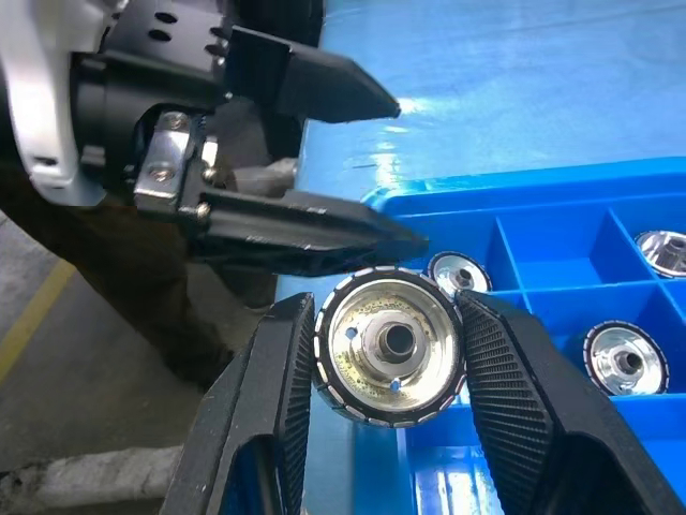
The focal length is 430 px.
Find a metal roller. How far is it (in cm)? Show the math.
Pixel: (389, 358)
Opposite edges: (389, 267), (389, 426)
Apparent size = 426 − 267 = 159 px
Physical size ≈ 3.6 cm
Depth = focal length × physical size ÷ apparent size = 430 × 3.6 ÷ 159 = 9.7 cm
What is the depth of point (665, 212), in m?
0.210
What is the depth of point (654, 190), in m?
0.202
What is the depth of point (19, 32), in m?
0.095
